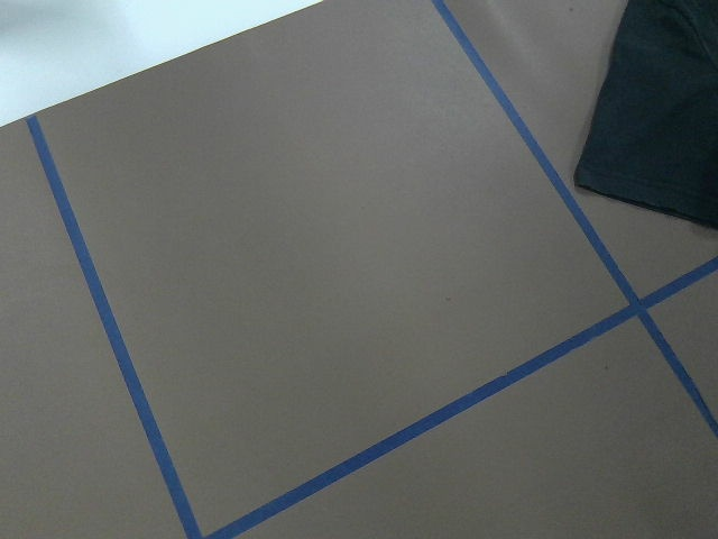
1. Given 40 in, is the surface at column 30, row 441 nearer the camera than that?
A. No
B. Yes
B.
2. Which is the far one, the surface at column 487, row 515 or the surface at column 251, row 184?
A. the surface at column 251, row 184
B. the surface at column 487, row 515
A.
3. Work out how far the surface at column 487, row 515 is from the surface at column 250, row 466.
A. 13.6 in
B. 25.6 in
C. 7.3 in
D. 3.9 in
C.
